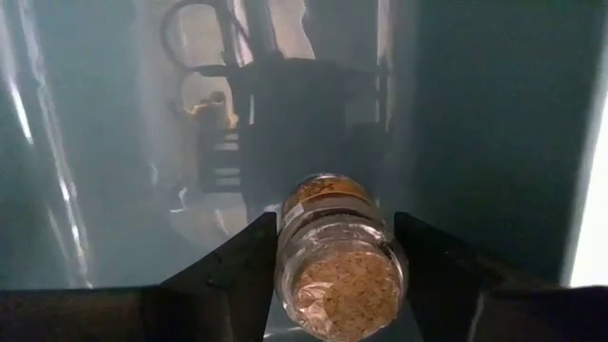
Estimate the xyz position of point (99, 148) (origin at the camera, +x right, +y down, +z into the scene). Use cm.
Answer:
(-8.8, -1.0, 12.8)

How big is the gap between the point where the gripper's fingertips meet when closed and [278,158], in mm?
40

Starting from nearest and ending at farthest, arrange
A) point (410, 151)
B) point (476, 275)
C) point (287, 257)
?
1. point (476, 275)
2. point (287, 257)
3. point (410, 151)

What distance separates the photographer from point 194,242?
13.8 centimetres

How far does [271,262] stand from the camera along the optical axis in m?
0.089

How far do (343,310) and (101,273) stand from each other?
12.1 centimetres

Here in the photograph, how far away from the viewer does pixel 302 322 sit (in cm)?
8.1

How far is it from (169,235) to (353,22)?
4.69 inches

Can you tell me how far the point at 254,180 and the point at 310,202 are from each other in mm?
41

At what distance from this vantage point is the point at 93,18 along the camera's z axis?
0.383 ft

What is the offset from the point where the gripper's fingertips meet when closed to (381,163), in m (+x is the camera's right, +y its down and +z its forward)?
(0.020, -0.022, 0.022)

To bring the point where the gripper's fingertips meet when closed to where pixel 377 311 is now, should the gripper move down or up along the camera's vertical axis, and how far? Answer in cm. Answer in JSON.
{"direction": "down", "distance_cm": 1.8}

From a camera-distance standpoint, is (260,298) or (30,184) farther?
(30,184)

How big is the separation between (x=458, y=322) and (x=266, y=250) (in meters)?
0.049

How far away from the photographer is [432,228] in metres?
0.087

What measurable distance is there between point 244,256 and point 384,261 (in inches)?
1.39

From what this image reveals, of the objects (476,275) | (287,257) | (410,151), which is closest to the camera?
(476,275)

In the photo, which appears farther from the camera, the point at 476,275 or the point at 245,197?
the point at 245,197

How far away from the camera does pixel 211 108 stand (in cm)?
12.5

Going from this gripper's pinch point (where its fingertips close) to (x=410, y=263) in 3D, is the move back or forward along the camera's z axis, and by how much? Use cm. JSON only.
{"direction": "back", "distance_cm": 2.1}

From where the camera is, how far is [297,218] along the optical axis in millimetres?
95

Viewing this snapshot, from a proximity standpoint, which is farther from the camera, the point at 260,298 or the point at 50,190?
the point at 50,190

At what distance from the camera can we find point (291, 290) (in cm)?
8.0

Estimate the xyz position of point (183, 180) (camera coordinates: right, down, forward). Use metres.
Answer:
(-0.054, 0.004, 0.132)

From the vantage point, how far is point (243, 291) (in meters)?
0.066

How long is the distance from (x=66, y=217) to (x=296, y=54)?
122 millimetres

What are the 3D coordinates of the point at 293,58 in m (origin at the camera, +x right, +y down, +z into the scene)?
(-0.006, -0.045, 0.121)
